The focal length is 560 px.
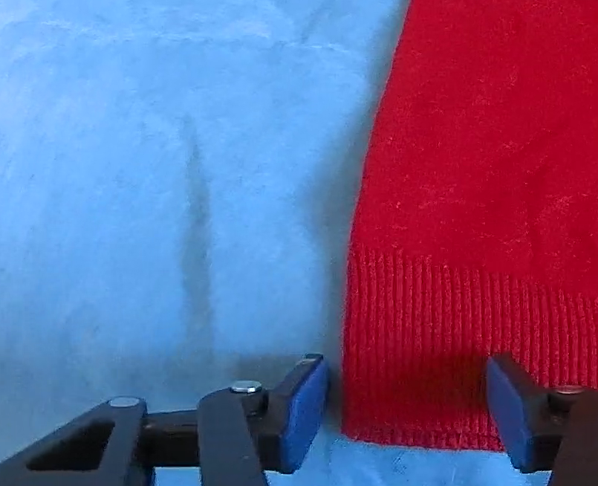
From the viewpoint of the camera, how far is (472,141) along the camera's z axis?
21.3 cm

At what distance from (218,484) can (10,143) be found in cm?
20.0

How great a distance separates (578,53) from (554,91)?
1.95 inches

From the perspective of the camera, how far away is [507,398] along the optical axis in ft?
0.354

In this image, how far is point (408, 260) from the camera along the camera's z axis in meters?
0.173

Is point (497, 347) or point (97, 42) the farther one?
point (97, 42)

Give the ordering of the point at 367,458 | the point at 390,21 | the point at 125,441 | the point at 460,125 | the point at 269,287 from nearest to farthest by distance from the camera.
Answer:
the point at 125,441, the point at 367,458, the point at 269,287, the point at 460,125, the point at 390,21

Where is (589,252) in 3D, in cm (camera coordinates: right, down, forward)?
(10.3, 0.4, 17.8)

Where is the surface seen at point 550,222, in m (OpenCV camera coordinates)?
(0.092, -0.007, 0.187)

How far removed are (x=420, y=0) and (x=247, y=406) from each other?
0.858 feet

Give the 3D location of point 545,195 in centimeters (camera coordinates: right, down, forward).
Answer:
(9.3, -1.8, 19.5)

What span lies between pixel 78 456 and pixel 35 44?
24.6cm

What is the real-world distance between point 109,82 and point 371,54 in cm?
12.6

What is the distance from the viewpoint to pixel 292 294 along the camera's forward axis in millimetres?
174

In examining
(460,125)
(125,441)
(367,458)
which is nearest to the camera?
(125,441)

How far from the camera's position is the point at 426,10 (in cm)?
28.0

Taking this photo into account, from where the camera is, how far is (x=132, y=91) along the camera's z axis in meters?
0.235

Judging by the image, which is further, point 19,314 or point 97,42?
point 97,42

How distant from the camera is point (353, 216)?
19.3 centimetres

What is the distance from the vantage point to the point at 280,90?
235mm

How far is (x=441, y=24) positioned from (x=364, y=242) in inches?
6.29

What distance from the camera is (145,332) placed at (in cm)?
16.5

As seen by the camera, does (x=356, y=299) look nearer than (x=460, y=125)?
Yes
